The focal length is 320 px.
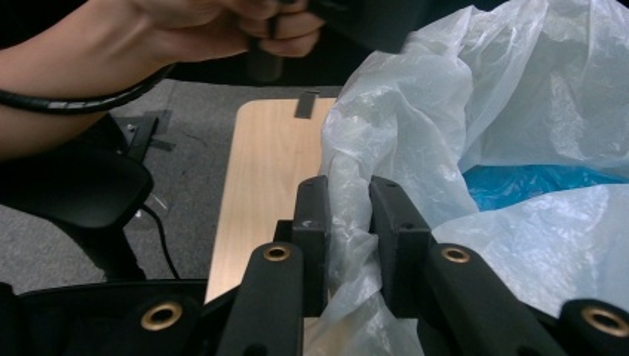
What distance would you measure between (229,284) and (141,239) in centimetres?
92.7

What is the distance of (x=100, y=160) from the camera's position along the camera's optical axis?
351 mm

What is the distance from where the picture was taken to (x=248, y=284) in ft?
0.198

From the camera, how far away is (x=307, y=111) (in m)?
0.411

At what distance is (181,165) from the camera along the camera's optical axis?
1233 millimetres

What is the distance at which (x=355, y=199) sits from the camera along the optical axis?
0.092 m

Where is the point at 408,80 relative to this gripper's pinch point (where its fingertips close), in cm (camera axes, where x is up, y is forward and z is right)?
(4.9, 2.7, 3.2)

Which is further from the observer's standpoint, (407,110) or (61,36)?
(61,36)

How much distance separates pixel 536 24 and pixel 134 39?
238mm

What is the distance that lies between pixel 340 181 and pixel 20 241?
54.96 inches

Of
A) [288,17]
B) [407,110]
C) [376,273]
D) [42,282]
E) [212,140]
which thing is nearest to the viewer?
[376,273]

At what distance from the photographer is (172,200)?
3.741 feet

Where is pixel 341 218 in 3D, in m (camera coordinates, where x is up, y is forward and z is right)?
(-0.011, 0.088, 0.008)

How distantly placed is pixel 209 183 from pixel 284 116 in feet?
2.806

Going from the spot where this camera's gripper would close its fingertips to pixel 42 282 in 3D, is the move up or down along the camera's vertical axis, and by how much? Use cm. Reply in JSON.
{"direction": "down", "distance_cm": 31.7}

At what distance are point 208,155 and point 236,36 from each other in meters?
1.114

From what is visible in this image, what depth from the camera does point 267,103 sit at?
42.3 cm

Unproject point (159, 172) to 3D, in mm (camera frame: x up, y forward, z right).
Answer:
(19, 1211, -582)

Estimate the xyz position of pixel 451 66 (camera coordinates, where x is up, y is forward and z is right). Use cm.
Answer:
(5.2, 14.8, 6.4)

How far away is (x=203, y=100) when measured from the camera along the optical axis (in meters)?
1.455

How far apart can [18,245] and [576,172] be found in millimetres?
1446

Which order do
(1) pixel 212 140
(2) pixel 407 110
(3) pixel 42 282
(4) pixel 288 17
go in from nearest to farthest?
(2) pixel 407 110 < (4) pixel 288 17 < (3) pixel 42 282 < (1) pixel 212 140

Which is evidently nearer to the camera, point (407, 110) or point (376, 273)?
point (376, 273)

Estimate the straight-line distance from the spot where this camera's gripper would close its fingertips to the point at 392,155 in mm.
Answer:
37

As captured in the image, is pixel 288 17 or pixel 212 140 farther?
pixel 212 140

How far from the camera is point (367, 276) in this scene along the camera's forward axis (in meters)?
0.082

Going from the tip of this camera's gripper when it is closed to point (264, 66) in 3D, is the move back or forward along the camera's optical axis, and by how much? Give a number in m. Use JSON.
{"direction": "forward", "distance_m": 0.100}
